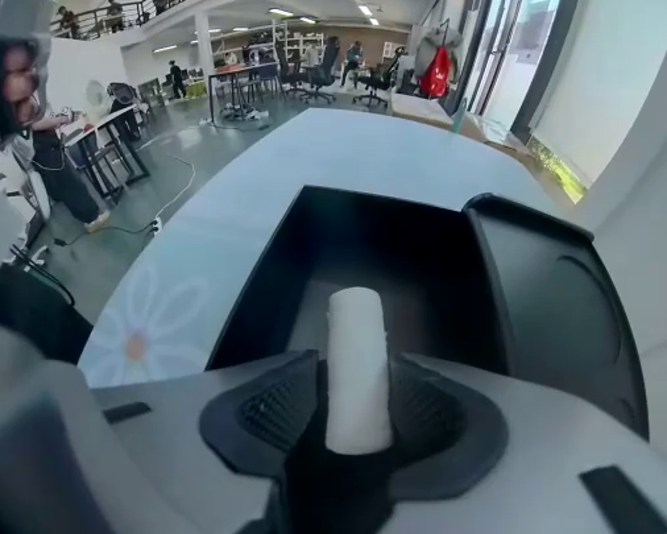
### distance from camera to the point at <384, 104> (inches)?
120.8 in

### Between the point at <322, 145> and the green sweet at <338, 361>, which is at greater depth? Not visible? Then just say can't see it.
can't see it

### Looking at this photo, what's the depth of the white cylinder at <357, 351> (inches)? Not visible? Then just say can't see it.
3.8 in

